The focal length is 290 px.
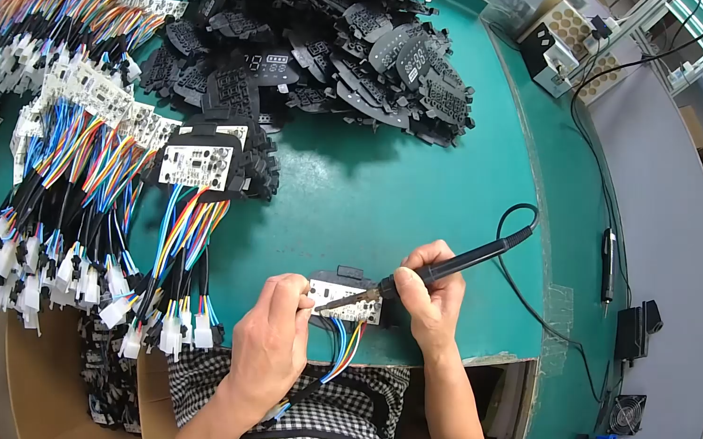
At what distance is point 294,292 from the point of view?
8.31 inches

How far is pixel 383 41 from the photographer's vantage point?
0.328 metres

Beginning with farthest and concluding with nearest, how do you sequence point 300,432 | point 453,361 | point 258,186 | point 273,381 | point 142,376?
point 142,376 > point 300,432 > point 453,361 > point 258,186 > point 273,381

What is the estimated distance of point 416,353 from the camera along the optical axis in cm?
30.3

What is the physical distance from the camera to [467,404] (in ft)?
0.908

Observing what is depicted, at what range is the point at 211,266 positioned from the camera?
0.870ft

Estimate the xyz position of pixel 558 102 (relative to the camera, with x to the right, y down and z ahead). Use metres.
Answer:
(0.669, -0.380, 0.696)

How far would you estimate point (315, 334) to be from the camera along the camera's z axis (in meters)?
0.285

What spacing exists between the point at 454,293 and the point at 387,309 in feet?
0.291

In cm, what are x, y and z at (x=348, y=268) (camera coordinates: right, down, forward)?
(-0.3, 5.4, 31.4)

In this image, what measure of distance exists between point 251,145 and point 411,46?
0.879ft

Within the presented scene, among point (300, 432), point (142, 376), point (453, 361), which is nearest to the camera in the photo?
point (453, 361)

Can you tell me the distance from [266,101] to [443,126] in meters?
0.267

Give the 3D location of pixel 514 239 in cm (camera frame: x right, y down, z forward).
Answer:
(13.8, 1.5, 21.7)

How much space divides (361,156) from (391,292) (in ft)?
0.612

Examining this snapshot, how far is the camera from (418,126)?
1.341ft

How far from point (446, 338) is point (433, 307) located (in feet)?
0.153

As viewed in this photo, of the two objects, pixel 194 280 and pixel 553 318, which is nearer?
pixel 194 280

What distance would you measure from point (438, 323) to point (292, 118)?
0.962 ft

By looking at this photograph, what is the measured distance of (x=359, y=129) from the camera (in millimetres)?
378

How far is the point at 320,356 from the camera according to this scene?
10.92 inches

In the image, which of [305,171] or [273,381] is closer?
[273,381]
